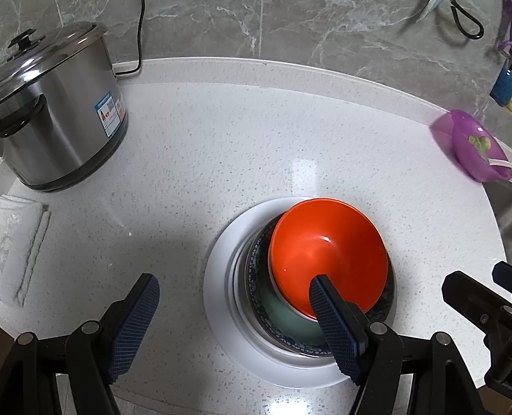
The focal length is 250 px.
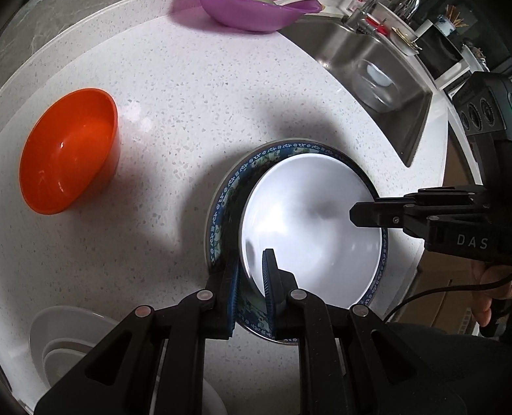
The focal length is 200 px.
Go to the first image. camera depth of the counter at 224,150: 35.8 cm
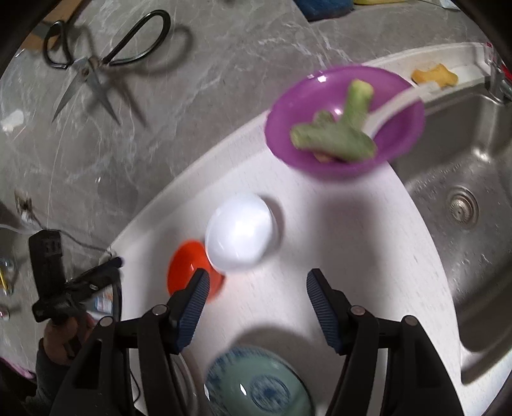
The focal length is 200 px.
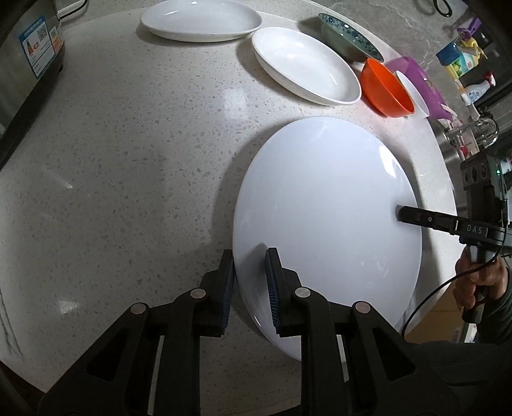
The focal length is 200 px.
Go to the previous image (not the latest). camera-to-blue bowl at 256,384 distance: 18.4 cm
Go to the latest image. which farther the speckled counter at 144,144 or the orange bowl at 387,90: the orange bowl
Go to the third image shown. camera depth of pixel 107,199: 39.4 cm
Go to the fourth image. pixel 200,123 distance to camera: 16.2 cm
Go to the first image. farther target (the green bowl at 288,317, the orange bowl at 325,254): the orange bowl
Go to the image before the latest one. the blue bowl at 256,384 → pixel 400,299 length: 19.8 cm
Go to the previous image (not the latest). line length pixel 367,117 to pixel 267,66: 16.2 cm
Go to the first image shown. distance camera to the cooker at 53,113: 20.9 cm
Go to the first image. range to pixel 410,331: 22.5 cm
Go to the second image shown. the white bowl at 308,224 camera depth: 15.3 cm
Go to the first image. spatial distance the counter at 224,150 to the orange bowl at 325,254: 21.6 cm
